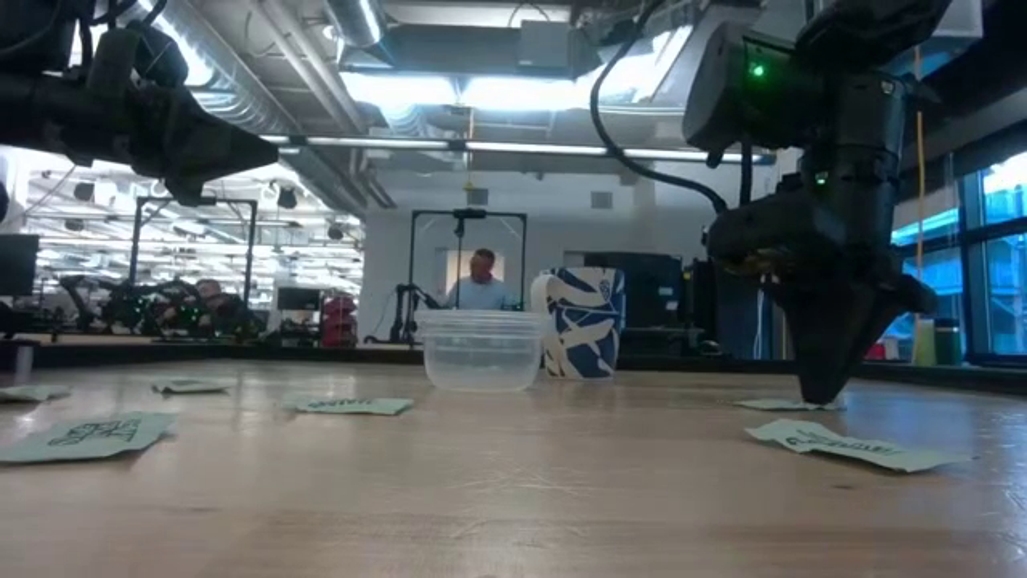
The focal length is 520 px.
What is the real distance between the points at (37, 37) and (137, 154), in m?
0.100
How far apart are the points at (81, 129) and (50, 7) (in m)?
0.096
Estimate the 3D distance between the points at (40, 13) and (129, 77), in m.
0.132
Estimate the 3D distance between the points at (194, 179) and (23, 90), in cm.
11.5
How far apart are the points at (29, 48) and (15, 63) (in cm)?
2.7
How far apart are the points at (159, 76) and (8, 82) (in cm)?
9.3
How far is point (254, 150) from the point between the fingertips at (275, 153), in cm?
1.8
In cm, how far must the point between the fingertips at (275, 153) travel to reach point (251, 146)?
2.0
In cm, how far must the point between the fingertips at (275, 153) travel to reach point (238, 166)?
3.1
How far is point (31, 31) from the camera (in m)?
0.376
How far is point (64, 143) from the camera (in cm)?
38.0
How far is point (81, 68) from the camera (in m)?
0.387
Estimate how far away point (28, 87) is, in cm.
36.8
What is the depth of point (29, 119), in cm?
37.0
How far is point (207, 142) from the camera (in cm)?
40.9
